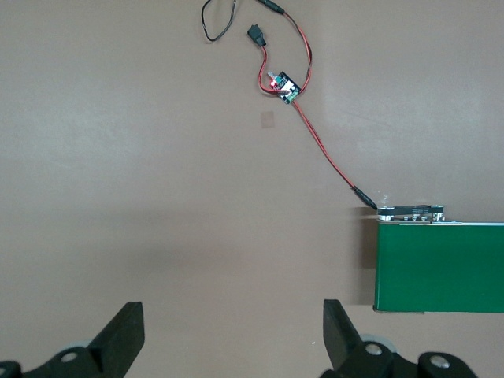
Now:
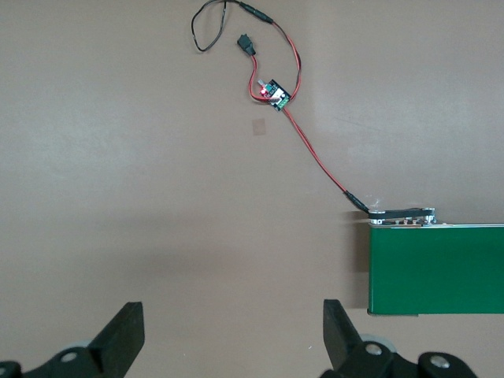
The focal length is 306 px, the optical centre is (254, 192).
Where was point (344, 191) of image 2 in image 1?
[352, 187]
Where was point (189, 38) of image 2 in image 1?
[199, 28]
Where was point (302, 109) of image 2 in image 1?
[311, 103]
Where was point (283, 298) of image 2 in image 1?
[288, 293]
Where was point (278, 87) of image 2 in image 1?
[288, 80]
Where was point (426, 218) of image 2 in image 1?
[434, 215]
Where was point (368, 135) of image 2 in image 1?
[377, 130]
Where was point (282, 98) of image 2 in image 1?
[292, 90]
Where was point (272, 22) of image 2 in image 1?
[284, 13]
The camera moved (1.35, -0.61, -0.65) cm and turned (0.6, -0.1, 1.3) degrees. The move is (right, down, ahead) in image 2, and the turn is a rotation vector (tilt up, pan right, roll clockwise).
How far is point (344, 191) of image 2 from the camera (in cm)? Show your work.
In image 1: (352, 187)
Lens distortion: small
Without the rotation = (352, 187) rotated by (-0.6, 0.1, -1.3) degrees = (352, 188)
Shift in x = 352 − 344 = 8 px, too small to triangulate
Depth by eye ≈ 56.5 cm
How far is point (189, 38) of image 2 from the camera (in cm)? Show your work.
In image 1: (199, 28)
Lens distortion: small
Without the rotation = (199, 28) rotated by (-0.6, 0.1, -1.3) degrees = (196, 33)
Shift in x = 196 − 189 = 7 px, too small to triangulate
Depth by eye ≈ 55.5 cm
